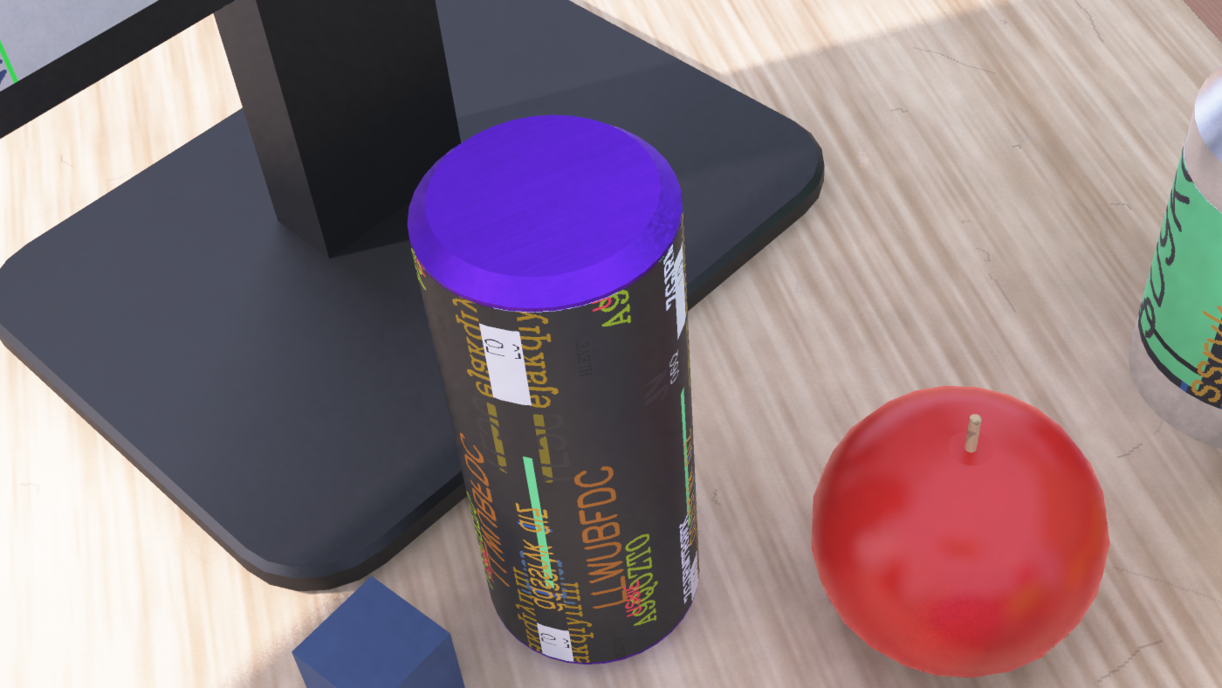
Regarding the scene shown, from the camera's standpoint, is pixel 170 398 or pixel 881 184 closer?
pixel 170 398

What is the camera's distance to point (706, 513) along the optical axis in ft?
1.351

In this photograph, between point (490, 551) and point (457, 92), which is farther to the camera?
point (457, 92)

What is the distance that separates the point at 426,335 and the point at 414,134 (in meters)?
0.065

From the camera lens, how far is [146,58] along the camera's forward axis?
55.8cm

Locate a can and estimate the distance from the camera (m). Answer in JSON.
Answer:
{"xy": [566, 376], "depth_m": 0.300}

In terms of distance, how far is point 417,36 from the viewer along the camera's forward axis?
0.451 m

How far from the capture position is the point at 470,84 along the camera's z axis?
52.0 cm

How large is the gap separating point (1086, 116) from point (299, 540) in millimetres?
281

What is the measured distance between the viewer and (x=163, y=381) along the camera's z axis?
1.450 feet

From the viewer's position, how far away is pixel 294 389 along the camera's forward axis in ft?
1.432

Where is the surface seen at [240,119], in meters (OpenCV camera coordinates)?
(-0.121, -0.074, 0.516)

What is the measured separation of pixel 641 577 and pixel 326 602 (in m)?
0.091

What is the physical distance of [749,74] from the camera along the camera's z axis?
530 millimetres

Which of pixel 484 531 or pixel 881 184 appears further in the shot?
pixel 881 184

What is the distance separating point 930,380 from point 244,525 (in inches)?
7.43

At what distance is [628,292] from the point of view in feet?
0.952

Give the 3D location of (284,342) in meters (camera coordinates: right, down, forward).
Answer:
(-0.093, 0.000, 0.449)
